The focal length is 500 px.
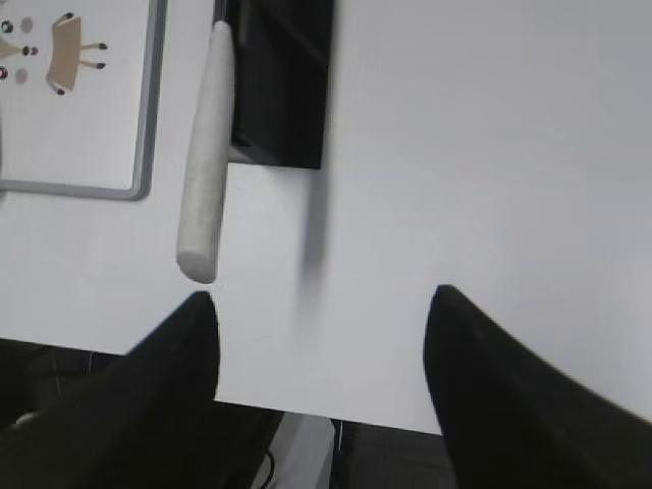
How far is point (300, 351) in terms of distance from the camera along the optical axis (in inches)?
14.62

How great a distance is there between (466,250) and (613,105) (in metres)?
0.144

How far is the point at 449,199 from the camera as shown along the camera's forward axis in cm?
36.4

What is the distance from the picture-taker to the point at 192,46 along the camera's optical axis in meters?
0.388

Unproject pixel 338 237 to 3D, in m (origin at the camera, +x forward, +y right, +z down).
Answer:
(0.371, 0.008, 0.009)

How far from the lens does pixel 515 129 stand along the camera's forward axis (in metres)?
0.360

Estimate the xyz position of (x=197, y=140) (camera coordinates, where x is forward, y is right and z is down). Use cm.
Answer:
(23.7, -6.2, -4.1)

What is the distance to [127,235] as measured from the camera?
1.271ft

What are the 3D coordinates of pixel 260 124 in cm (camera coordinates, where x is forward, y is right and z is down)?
(30.3, -4.1, -6.1)

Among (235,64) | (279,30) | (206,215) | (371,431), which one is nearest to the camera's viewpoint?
(206,215)

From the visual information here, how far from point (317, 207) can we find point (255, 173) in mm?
54

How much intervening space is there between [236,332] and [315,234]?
94 millimetres

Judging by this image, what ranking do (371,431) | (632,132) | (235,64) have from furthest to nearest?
(371,431)
(632,132)
(235,64)

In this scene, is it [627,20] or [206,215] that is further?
[627,20]

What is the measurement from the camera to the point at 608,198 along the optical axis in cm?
35.3

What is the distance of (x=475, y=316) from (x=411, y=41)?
12.29 inches

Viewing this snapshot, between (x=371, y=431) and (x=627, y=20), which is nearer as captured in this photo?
(x=627, y=20)

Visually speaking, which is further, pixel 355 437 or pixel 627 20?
pixel 355 437

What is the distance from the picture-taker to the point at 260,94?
297 mm

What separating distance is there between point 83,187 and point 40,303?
9.7 centimetres

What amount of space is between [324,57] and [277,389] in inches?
9.76

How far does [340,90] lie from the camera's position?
0.375 m

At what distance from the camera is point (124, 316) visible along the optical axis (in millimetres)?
385
